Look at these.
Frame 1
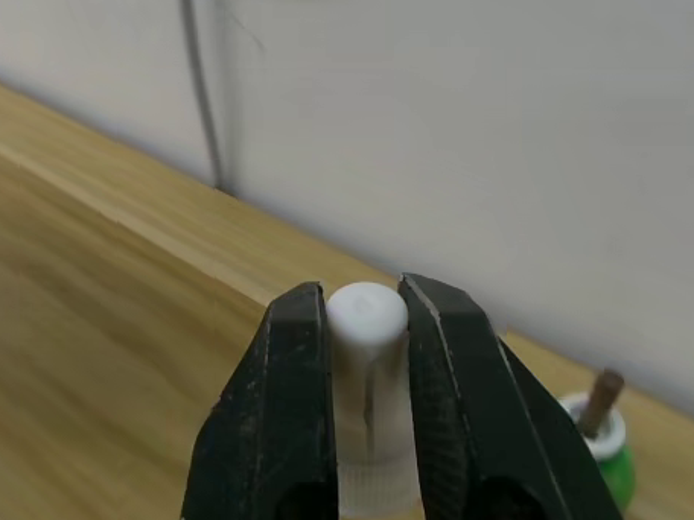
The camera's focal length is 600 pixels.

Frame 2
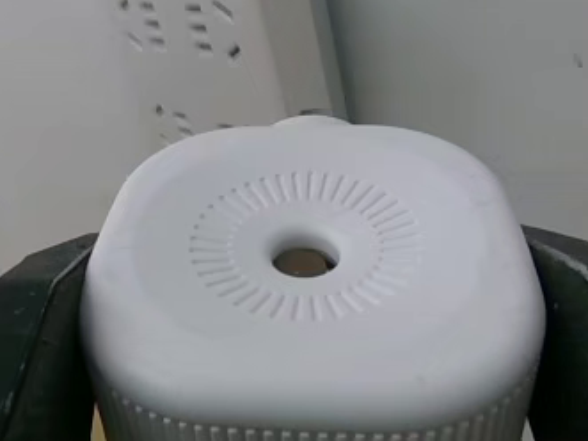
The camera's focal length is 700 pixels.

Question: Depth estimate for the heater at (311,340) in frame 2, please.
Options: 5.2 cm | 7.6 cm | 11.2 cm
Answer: 7.6 cm

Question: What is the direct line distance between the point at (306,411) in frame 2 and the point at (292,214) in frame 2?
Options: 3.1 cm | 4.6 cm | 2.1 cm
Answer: 3.1 cm

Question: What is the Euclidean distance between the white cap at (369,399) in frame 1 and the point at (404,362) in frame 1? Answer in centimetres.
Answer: 0.8 cm

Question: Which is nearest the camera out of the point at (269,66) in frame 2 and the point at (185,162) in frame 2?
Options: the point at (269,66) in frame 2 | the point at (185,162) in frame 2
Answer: the point at (185,162) in frame 2

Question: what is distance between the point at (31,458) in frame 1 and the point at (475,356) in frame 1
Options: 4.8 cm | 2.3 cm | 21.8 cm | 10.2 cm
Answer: 21.8 cm

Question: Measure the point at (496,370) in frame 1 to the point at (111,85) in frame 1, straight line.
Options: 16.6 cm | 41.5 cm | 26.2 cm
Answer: 41.5 cm

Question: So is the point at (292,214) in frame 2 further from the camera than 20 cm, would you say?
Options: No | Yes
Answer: No

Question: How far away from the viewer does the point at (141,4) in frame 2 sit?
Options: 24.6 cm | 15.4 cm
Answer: 24.6 cm

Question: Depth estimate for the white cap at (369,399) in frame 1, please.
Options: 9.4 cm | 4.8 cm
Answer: 9.4 cm

